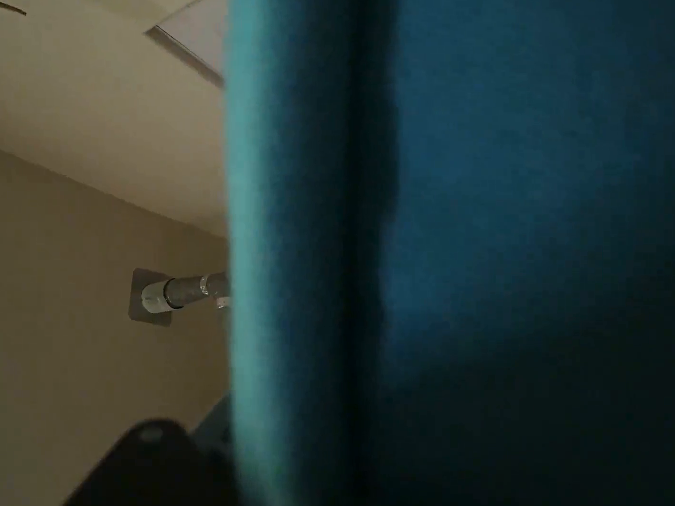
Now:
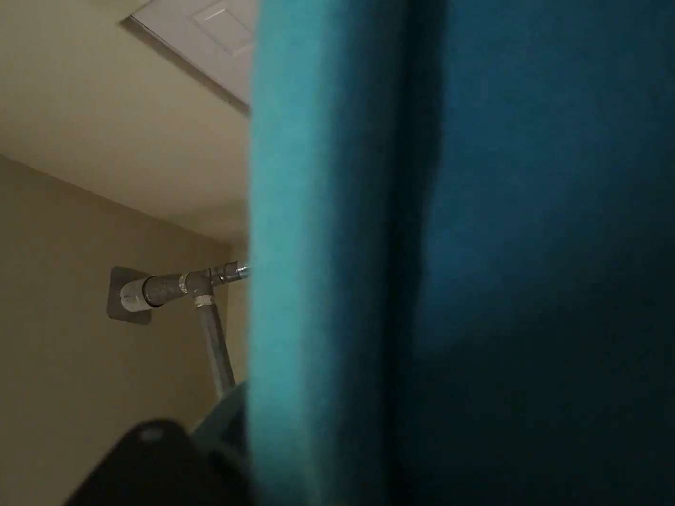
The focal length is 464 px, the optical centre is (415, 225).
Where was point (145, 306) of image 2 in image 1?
[166, 308]
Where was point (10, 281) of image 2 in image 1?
[34, 283]
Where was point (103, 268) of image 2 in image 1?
[124, 270]
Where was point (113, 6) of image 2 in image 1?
[139, 16]
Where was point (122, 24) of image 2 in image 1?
[148, 33]
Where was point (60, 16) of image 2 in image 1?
[88, 26]
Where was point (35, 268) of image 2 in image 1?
[59, 271]
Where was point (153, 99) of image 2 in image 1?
[177, 106]
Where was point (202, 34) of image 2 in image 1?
[227, 44]
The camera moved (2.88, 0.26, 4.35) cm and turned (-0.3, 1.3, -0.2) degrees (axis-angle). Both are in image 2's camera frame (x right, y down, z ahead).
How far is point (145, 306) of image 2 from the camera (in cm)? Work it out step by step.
In image 1: (166, 308)
Lens distortion: too large to triangulate
Depth: about 235.7 cm
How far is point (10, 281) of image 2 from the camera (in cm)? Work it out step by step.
In image 1: (34, 283)
Lens distortion: too large to triangulate
Depth: about 183.9 cm
